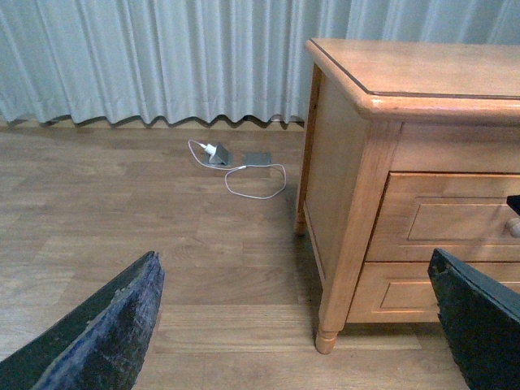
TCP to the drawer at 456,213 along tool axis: 28.2cm.
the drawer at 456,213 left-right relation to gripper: Right.
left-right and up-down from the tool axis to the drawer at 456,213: Right: 25.1cm / down: 15.9cm.
